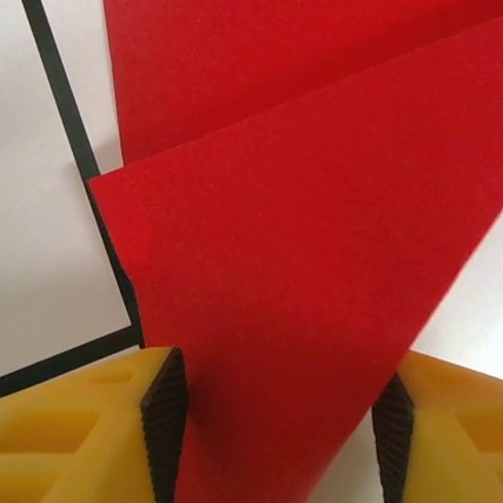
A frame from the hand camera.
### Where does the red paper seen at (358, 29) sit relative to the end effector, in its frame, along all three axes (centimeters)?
Right: 1.8 centimeters / up: 4.7 centimeters / forward: 5.6 centimeters

